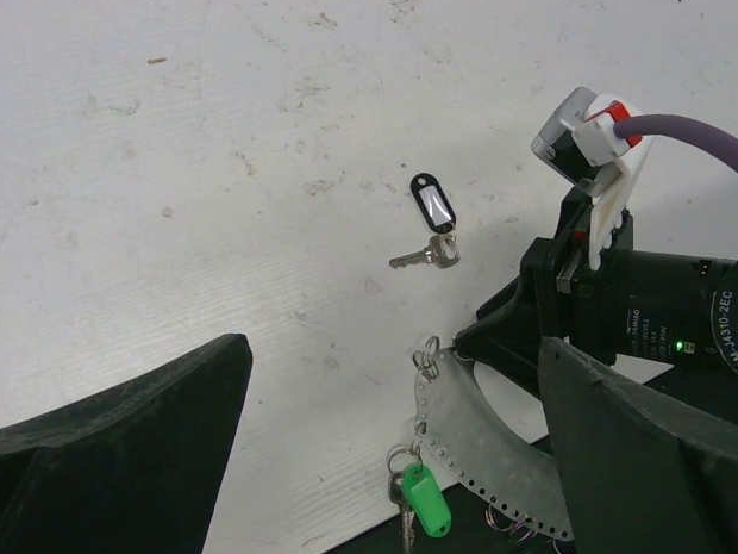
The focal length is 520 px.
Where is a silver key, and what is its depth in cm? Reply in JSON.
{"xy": [439, 253], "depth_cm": 37.6}
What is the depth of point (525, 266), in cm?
25.7
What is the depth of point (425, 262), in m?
0.373
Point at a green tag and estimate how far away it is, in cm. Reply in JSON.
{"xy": [421, 491], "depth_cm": 33.6}
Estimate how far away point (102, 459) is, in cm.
7.9
